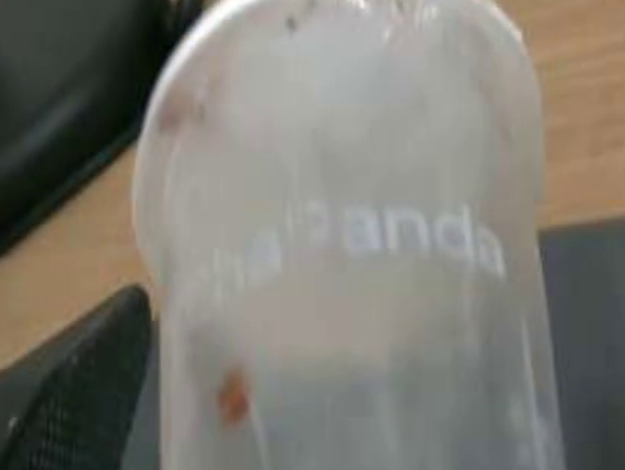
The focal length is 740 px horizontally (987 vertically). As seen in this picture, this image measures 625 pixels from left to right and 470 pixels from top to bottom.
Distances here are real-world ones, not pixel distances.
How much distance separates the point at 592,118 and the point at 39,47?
0.768 ft

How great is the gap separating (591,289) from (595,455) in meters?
0.04

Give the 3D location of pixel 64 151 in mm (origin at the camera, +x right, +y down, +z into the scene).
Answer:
(-97, -25, 298)

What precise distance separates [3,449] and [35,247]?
0.725ft

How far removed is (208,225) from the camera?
127 millimetres

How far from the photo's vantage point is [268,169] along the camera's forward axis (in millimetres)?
124

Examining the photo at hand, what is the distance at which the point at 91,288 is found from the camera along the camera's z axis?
0.28 metres

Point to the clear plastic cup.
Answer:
(350, 335)

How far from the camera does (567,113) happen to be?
0.24 m

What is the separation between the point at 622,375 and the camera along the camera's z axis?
18.1 centimetres

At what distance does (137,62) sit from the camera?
314 mm

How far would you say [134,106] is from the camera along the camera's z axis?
1.009 feet

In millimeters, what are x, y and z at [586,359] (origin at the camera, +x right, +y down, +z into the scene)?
(72, 25, 187)

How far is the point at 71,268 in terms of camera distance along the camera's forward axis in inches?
11.16

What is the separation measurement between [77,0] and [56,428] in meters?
0.28
